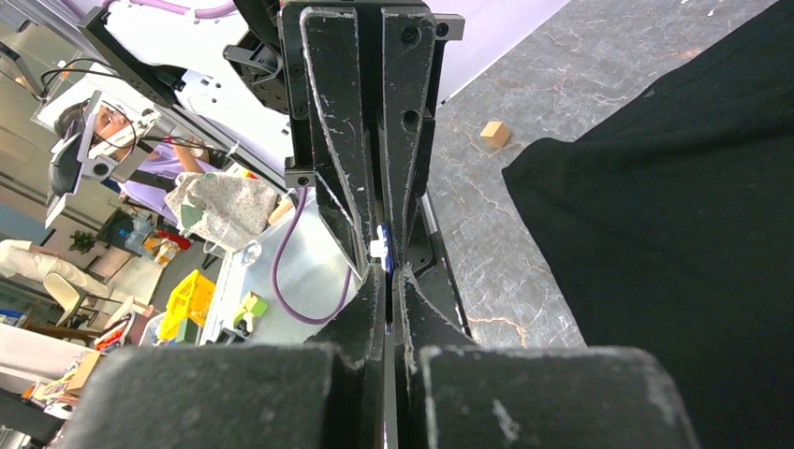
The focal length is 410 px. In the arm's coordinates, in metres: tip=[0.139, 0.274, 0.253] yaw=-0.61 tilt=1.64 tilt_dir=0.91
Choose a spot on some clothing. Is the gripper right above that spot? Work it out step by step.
Clothing: pixel (654, 201)
Going straight down, the gripper lands at: (608, 436)
Gap right in the picture ≈ 0.104 m
Gap up in the picture ≈ 0.170 m
Picture right, in the arm's axes = (cos(yaw), sin(yaw)) = (cos(-0.61), sin(-0.61)) = (0.820, -0.573)
Picture up, in the arm's axes = (-sin(yaw), cos(yaw)) = (0.573, 0.820)
Move = gap right * picture right + gap up * picture up = 0.104 * (0.820, -0.573) + 0.170 * (0.573, 0.820) = (0.183, 0.080) m
Goal = tip + move = (0.139, 0.274) + (0.183, 0.080) = (0.322, 0.354) m
Distance to move = sqrt(0.183^2 + 0.080^2) = 0.200 m
Lined up (within 0.02 m)? 0.200 >= 0.02, so no
